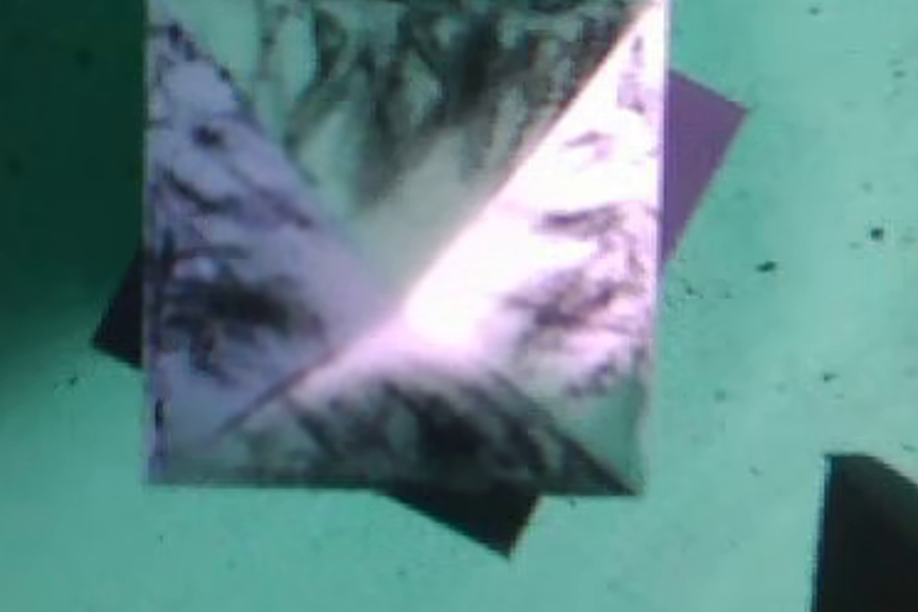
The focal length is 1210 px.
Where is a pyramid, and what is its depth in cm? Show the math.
Pixel: (408, 233)
Opposite edges: (141, 239), (659, 274)
Size in the image = √((659 − 141)² + (274 − 239)²) = 519 px
Physical size ≈ 5.1 cm
Distance from the camera = focal length × physical size ÷ size in the image = 1210 × 5.1 ÷ 519 = 11.9 cm
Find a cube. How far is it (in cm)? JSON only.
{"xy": [704, 134], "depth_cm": 14.7}
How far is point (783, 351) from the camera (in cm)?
21.0
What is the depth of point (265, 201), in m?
0.118
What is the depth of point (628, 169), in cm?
11.8
